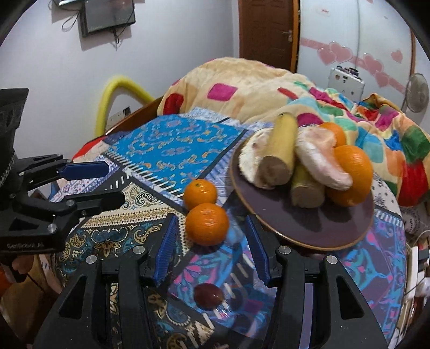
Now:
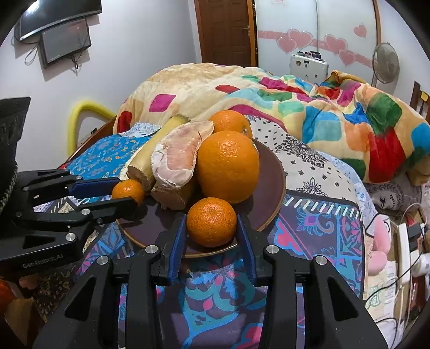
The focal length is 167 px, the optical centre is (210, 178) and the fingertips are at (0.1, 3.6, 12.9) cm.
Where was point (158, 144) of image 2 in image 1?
[304, 141]
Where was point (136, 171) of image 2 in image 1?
[278, 163]
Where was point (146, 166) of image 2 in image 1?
[288, 160]
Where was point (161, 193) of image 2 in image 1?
[309, 191]
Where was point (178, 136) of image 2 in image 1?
[316, 138]
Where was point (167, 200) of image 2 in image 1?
[308, 197]
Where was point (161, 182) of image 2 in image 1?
[330, 182]
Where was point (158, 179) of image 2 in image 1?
[325, 178]
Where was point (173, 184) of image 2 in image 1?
[345, 185]
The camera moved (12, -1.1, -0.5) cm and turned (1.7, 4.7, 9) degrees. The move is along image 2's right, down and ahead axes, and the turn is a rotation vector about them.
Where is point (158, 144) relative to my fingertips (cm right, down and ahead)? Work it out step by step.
Match in image 1: (304, 141)
Lens distortion: too large to triangulate
Depth ≈ 14.7 cm
Right of the camera ≈ -4.8 cm
Down from the camera ≈ -3.1 cm
Offset = (right, down, depth) - fingertips = (-4.8, -3.1, 14.7) - (0.1, 3.6, 12.9) = (-4.9, -6.7, 1.8) cm
Between the fingers? no
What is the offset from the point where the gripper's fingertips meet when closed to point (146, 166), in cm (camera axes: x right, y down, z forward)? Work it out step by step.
Match in image 1: (288, 160)
Lens distortion: too large to triangulate
Depth ≈ 15.2 cm
Right of the camera ≈ -6.1 cm
Down from the camera ≈ -1.2 cm
Offset = (right, down, depth) - fingertips = (-6.1, -1.2, 15.2) - (0.1, 3.6, 12.9) = (-6.2, -4.8, 2.3) cm
Between the fingers? no
